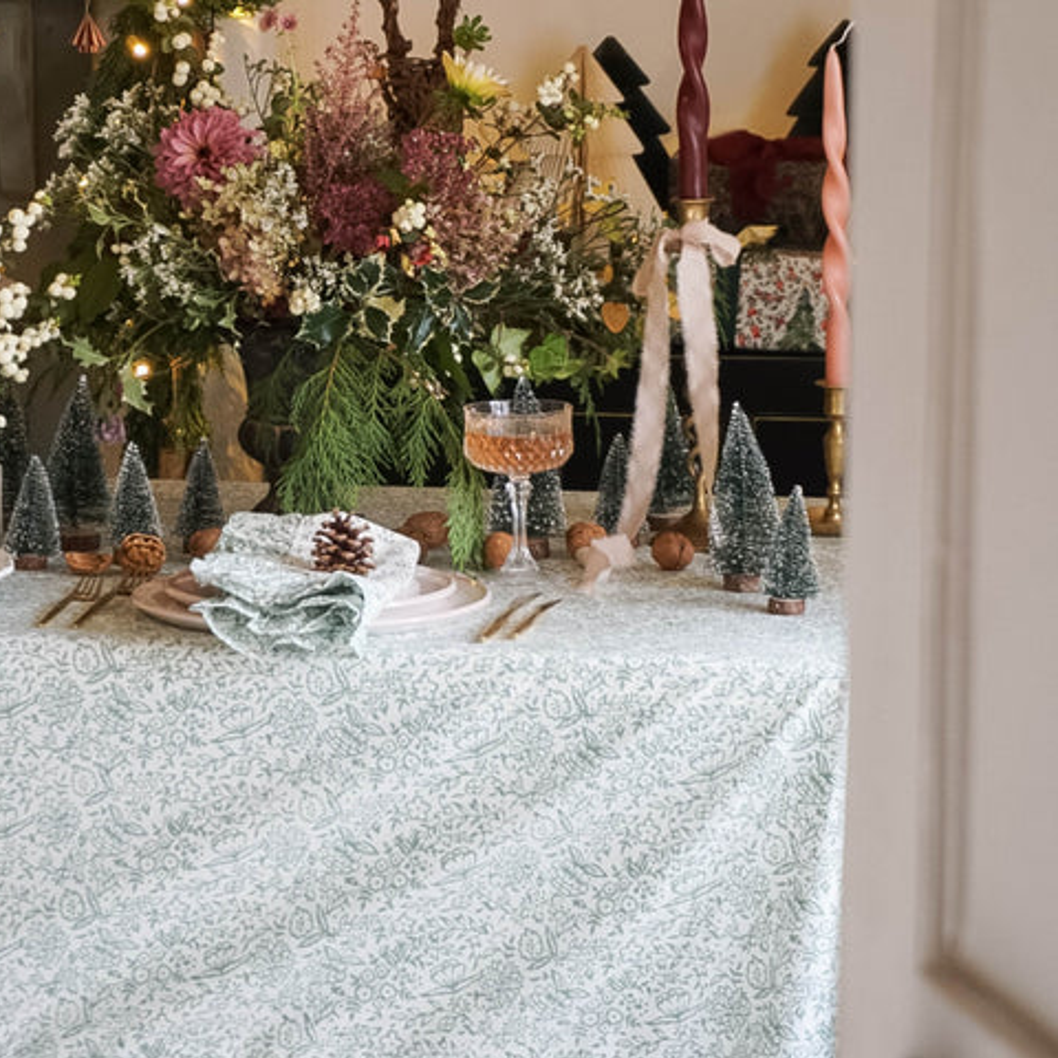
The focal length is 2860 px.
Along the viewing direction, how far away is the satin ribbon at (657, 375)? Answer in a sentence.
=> The distance between the lens and the satin ribbon at (657, 375) is 2.38 m.
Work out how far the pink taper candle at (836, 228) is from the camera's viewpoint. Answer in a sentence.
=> The depth of the pink taper candle at (836, 228) is 2.33 m.
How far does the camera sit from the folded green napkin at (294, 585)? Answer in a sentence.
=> The estimated depth of the folded green napkin at (294, 585) from the camera is 2.12 m.
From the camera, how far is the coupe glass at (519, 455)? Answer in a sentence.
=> From where the picture was taken, the coupe glass at (519, 455) is about 2.30 m away.
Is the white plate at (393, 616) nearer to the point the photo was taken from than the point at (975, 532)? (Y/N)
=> N
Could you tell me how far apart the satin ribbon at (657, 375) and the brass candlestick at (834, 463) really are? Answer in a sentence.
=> A string stretched from the satin ribbon at (657, 375) to the brass candlestick at (834, 463) would measure 0.18 m.
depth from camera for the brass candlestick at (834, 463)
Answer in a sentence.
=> The brass candlestick at (834, 463) lies at roughly 2.43 m from the camera.
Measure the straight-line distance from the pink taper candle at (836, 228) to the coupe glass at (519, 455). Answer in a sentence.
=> The segment joining the pink taper candle at (836, 228) and the coupe glass at (519, 455) has a length of 0.32 m.
